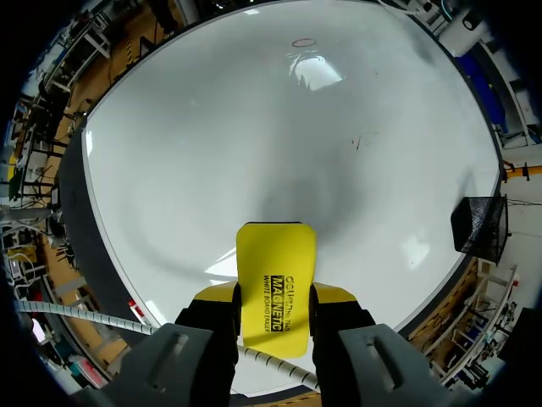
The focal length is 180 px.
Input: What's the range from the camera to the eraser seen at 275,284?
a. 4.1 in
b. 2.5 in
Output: a. 4.1 in
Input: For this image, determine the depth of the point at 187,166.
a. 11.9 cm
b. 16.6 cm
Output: b. 16.6 cm
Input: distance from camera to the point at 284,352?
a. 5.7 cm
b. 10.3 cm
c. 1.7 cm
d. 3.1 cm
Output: b. 10.3 cm
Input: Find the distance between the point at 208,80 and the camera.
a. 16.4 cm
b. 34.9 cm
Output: a. 16.4 cm
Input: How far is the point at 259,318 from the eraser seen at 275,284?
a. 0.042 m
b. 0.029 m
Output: b. 0.029 m
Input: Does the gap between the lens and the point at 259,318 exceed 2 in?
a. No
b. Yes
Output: b. Yes
